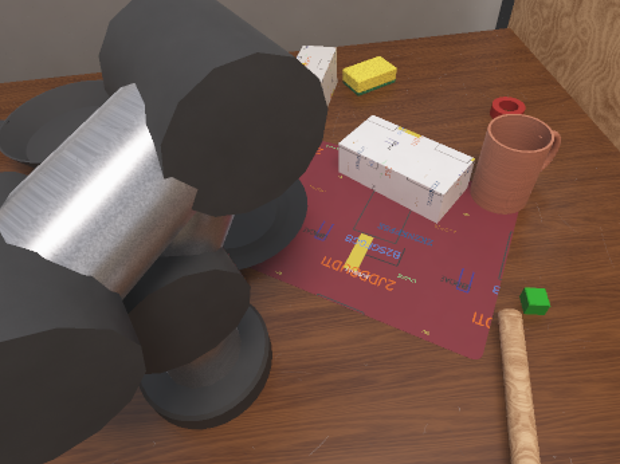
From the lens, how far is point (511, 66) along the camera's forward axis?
0.850 m

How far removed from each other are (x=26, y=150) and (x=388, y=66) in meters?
0.684

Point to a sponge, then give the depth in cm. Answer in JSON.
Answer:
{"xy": [369, 75], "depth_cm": 80.5}

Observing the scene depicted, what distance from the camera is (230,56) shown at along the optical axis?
0.216m

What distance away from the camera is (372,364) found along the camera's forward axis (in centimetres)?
49.9

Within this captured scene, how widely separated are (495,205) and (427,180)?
0.108m

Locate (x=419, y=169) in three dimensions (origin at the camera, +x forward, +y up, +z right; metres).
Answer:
(0.599, 0.086, 0.150)

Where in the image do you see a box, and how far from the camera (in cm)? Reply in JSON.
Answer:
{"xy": [405, 166], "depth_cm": 60.4}

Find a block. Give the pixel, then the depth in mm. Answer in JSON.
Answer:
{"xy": [534, 301], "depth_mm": 508}

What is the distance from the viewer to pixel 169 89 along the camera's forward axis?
8.61 inches

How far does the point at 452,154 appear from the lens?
61.3 cm

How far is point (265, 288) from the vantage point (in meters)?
0.567

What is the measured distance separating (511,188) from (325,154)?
0.946 feet

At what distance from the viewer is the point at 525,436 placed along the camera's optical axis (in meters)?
0.422

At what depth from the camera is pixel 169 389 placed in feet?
1.508

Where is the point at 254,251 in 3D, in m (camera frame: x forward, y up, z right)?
(0.591, -0.025, -0.075)

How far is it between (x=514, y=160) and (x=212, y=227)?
407 mm
